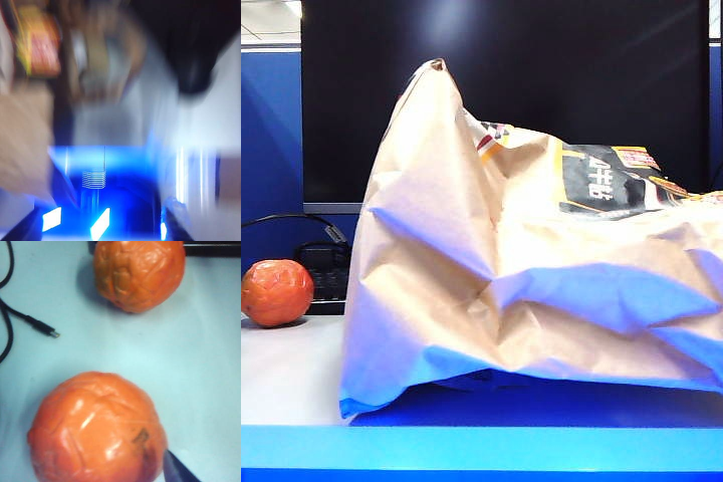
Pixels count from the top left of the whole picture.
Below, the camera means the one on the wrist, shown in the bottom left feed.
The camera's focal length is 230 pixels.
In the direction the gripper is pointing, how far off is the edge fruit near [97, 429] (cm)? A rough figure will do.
1 cm.
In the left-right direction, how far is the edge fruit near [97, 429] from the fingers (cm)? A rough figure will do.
Right 1 cm.
